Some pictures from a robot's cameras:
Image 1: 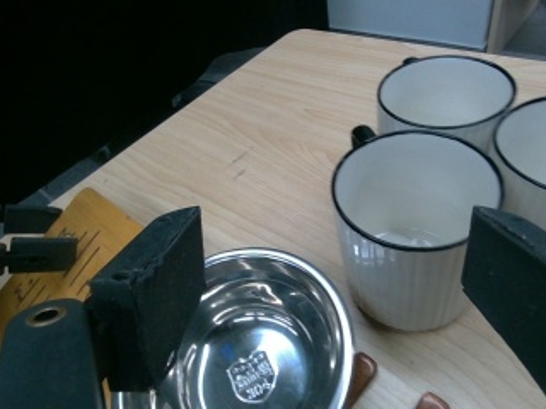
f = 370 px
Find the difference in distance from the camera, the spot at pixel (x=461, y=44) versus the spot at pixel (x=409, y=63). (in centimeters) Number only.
115.0
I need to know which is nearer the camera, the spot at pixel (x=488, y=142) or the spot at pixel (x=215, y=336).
spot at pixel (x=488, y=142)
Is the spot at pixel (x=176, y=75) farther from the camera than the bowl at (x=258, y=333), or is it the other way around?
spot at pixel (x=176, y=75)
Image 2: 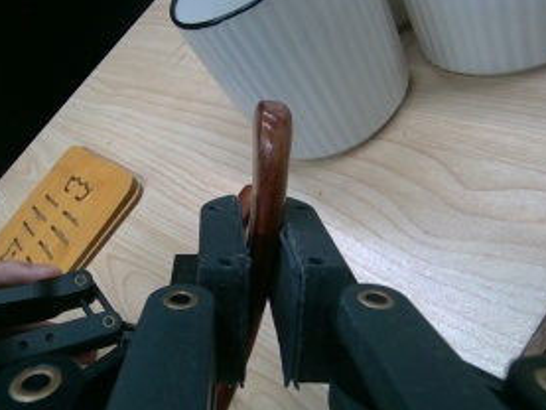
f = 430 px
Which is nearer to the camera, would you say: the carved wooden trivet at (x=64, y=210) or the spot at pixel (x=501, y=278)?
spot at pixel (x=501, y=278)
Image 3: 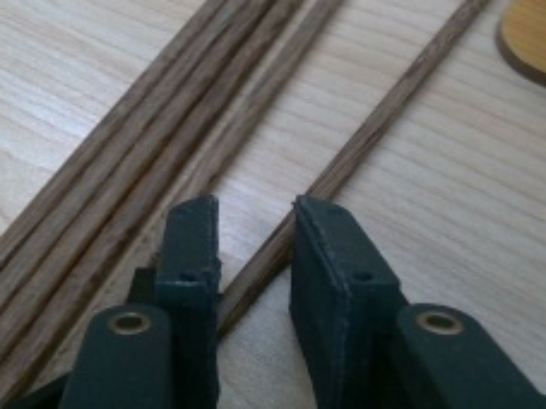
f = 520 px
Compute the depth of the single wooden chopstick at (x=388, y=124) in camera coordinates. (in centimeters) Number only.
13.1
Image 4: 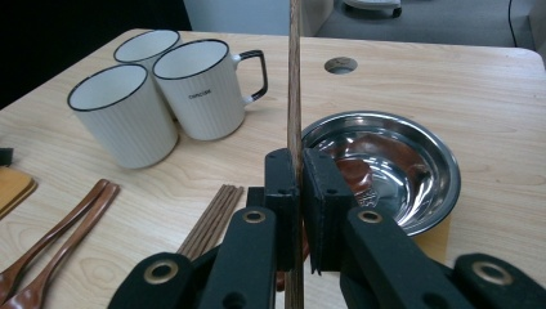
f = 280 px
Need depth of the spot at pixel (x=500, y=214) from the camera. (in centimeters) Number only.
23.4
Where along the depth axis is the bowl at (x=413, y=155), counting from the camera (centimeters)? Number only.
25.1
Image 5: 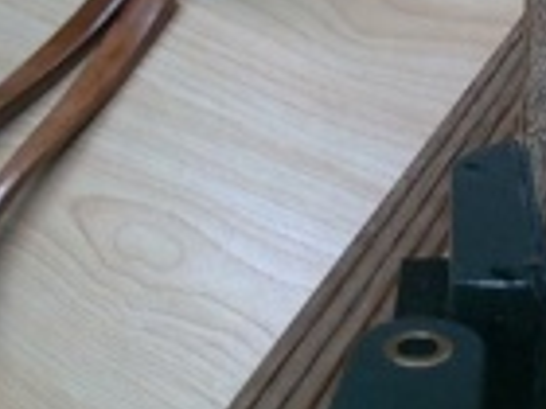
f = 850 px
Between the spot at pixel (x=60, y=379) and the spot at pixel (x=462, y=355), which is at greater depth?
spot at pixel (x=60, y=379)
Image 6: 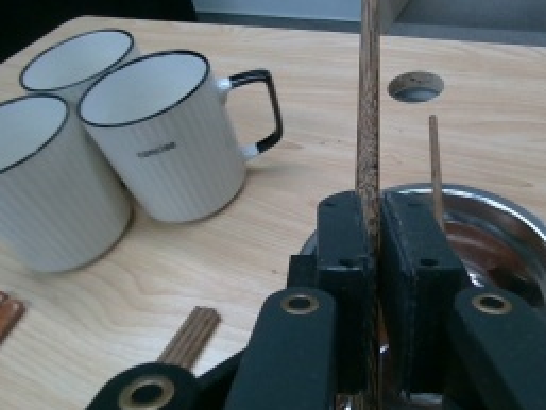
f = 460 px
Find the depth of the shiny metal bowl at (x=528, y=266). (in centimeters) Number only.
21.7
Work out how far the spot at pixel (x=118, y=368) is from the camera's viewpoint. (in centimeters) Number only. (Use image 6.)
28.1
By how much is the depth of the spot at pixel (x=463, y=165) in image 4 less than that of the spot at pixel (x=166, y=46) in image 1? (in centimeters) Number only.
112.0
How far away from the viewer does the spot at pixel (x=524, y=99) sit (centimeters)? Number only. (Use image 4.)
31.8
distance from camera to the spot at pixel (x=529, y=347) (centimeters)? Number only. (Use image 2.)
14.0
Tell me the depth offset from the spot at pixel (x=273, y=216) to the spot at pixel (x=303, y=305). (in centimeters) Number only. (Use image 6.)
-26.2
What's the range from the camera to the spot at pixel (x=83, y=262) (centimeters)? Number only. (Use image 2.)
27.8
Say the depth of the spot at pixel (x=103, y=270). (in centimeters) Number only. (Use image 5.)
25.9
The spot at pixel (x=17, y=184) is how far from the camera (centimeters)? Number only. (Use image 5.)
27.6
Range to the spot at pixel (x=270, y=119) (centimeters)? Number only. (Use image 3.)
13.1
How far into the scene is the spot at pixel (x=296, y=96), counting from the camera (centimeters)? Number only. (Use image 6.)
43.3
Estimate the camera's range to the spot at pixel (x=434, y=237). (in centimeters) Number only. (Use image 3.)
12.0
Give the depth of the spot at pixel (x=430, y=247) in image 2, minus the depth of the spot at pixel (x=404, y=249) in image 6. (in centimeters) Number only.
9.6
